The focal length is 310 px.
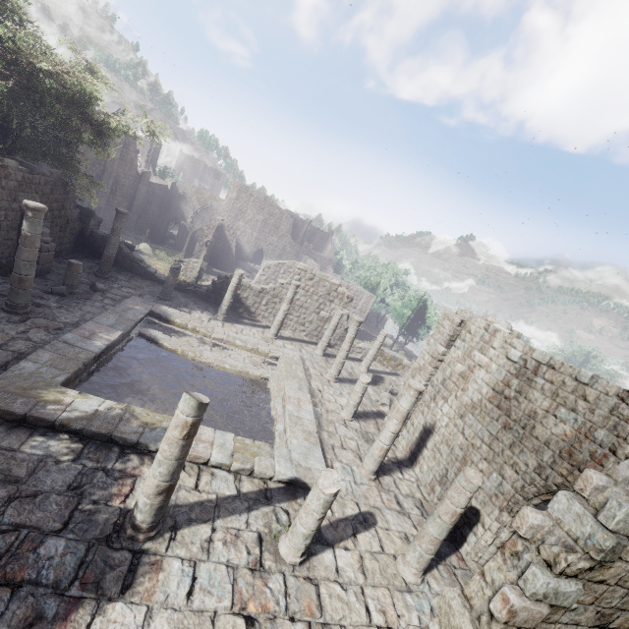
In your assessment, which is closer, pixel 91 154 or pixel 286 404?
pixel 286 404

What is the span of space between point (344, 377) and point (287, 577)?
13.0 meters

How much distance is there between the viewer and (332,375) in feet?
59.0

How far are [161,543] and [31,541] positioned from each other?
2.18 meters

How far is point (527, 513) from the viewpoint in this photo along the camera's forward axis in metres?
4.38

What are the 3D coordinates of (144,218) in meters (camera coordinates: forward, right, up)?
(44.78, -24.14, 13.64)

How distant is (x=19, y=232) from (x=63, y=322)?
5.50 metres

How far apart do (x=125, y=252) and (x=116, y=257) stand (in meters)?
0.68

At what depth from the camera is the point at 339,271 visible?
59812 millimetres

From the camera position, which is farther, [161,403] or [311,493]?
[161,403]

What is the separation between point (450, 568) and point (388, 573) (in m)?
2.47

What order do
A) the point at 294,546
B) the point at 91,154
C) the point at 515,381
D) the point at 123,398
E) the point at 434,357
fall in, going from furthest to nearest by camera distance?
the point at 91,154, the point at 434,357, the point at 515,381, the point at 123,398, the point at 294,546

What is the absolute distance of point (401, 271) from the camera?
5812 centimetres

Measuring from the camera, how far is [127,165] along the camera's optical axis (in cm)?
3881

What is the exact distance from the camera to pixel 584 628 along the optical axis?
4488 millimetres

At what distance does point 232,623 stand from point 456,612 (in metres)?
4.06

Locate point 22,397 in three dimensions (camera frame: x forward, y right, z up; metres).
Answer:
(7.91, -7.35, -2.09)

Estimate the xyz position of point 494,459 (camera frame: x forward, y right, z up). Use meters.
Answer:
(10.44, 5.99, -4.81)

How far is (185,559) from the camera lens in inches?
252

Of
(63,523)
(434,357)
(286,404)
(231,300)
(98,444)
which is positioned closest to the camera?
(63,523)

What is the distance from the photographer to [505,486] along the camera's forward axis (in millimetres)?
9789

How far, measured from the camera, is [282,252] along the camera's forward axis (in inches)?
2088
